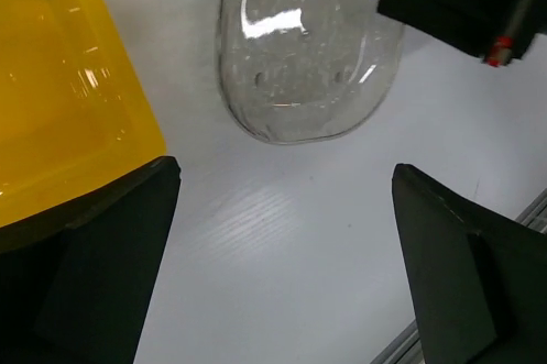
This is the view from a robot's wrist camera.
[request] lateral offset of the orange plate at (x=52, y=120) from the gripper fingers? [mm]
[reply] left by 136 millimeters
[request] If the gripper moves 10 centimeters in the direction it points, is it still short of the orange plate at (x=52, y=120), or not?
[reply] nope
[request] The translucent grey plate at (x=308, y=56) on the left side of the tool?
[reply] nope
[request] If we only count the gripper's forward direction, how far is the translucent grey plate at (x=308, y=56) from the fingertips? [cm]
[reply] 12.6 centimeters
